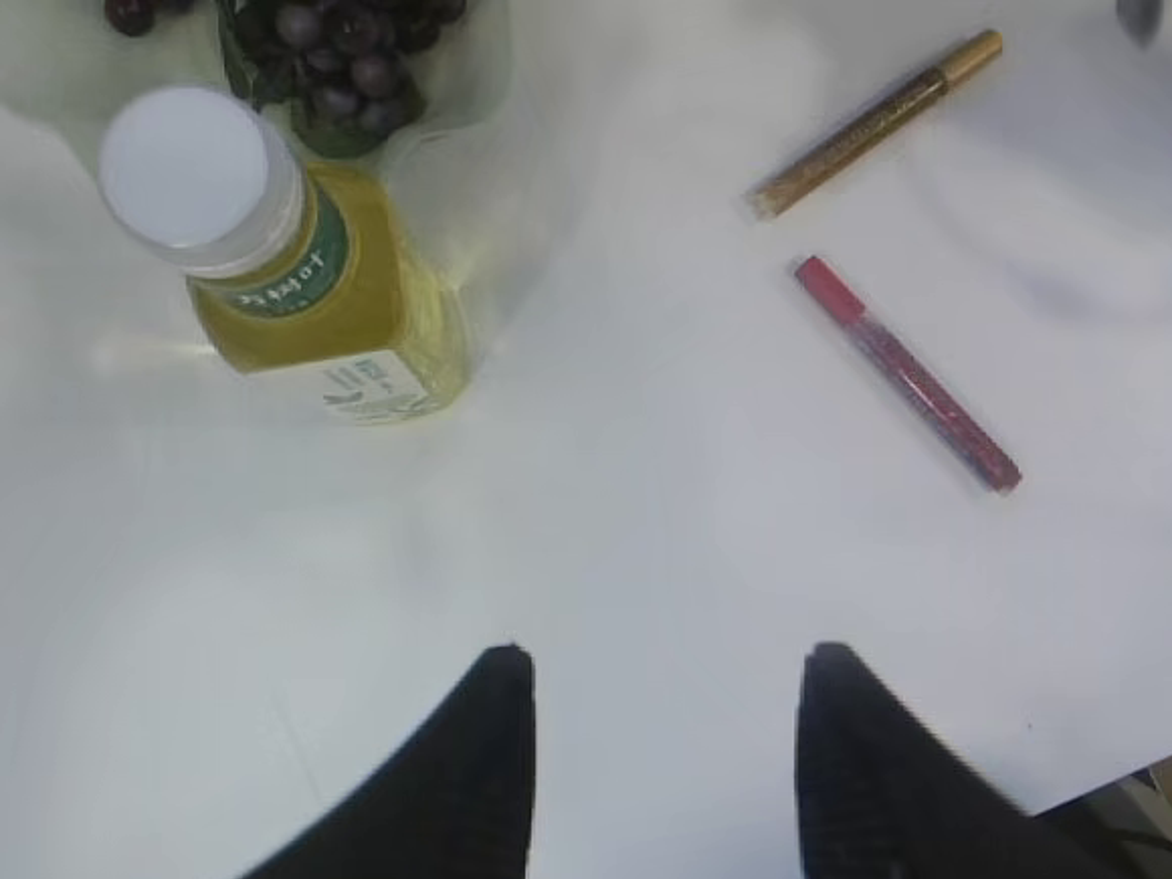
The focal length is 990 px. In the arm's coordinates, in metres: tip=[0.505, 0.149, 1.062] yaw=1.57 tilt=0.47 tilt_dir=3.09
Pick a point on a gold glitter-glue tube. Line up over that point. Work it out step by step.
Gold glitter-glue tube: pixel (936, 81)
Going straight down, the gripper lands at: (634, 599)
Offset right in the image ≈ 0.128 m
Offset up in the image ≈ 0.223 m
Image right, in the arm's axes = (cos(yaw), sin(yaw)) = (cos(1.57), sin(1.57)) = (0.001, 1.000)
Image up, in the arm's axes = (-sin(yaw), cos(yaw)) = (-1.000, 0.001)
Move = offset right × image right + offset up × image up = 0.128 × (0.001, 1.000) + 0.223 × (-1.000, 0.001) = (-0.223, 0.128) m
New position = tip + move = (0.505, 0.149) + (-0.223, 0.128) = (0.282, 0.277) m
Distance to move = √((-0.223)² + 0.128²) = 0.257 m
Lined up before moving (within 0.02 m)? 0.257 ≥ 0.02, so no
